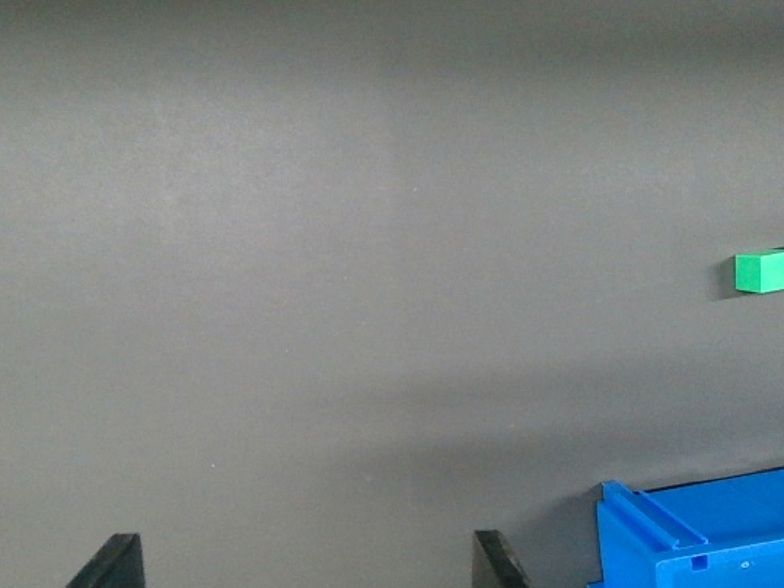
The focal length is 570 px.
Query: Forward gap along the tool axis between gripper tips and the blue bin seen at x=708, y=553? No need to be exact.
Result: 28 cm
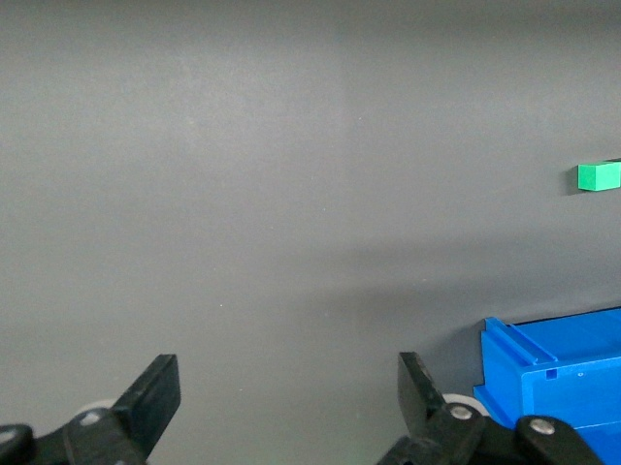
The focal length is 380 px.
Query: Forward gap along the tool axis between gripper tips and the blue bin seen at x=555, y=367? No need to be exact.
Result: 27 cm
